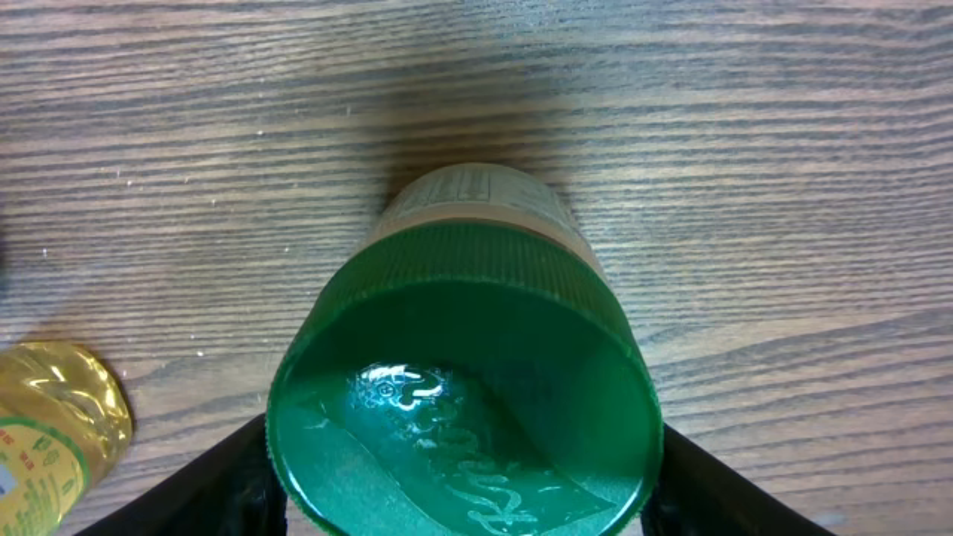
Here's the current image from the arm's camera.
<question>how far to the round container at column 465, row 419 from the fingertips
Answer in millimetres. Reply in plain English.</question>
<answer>Straight-line range from the fingertips to the round container at column 465, row 419: 24 mm.</answer>
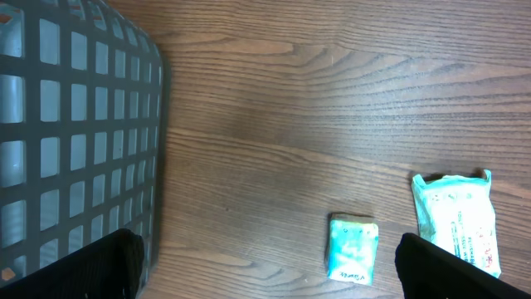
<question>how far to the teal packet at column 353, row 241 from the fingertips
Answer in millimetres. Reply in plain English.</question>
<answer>Straight-line range from the fingertips to the teal packet at column 353, row 241: 242 mm.</answer>
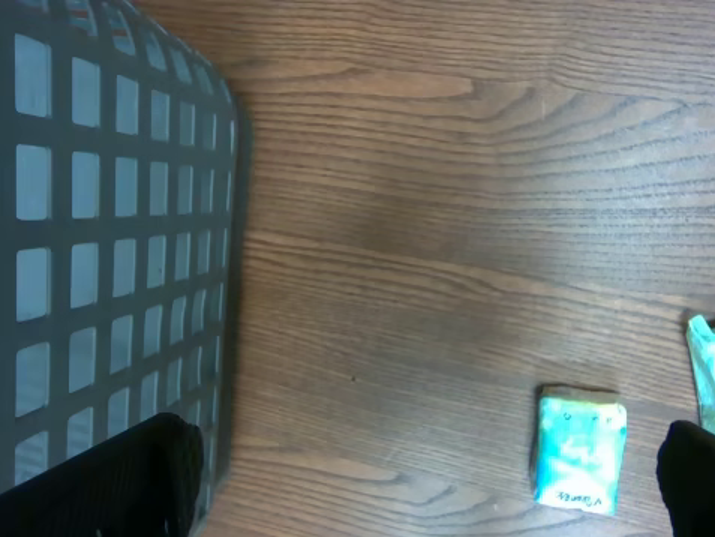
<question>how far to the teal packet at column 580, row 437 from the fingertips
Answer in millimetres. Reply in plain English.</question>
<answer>Straight-line range from the fingertips to the teal packet at column 580, row 437: 243 mm.</answer>
